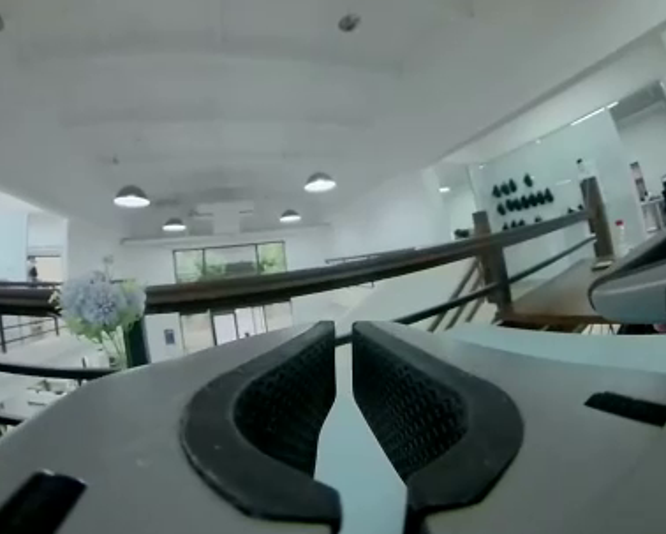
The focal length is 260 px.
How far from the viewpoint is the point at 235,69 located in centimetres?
257.2

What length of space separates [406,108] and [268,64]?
2150mm

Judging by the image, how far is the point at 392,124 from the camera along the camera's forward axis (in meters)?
3.859

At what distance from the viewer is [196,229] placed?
5.905 metres

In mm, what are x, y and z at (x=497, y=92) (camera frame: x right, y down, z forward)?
(1775, -1743, 2099)

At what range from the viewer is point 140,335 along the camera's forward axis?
2.160 feet

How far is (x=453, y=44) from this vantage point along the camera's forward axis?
2268mm

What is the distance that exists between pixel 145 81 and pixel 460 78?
3983mm

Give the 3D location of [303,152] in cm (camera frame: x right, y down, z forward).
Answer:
(-59.5, -223.7, 488.1)

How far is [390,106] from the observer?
12.216ft

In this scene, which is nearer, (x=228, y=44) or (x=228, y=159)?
(x=228, y=44)

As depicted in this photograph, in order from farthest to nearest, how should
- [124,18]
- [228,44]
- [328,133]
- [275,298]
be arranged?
[328,133] > [228,44] > [124,18] > [275,298]

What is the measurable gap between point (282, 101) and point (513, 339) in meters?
3.995

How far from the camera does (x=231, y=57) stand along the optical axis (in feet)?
7.689

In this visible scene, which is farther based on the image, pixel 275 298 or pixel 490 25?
pixel 490 25

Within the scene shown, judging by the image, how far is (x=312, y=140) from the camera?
4519mm

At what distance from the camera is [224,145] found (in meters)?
4.110

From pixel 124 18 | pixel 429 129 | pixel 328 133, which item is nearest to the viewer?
pixel 124 18

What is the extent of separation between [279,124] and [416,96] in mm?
2239

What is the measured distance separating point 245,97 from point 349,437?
156.67 inches

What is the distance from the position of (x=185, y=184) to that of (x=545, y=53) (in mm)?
6212

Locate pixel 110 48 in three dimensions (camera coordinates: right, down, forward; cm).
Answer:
(-255.7, -218.8, 176.6)

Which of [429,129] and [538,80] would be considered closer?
[538,80]
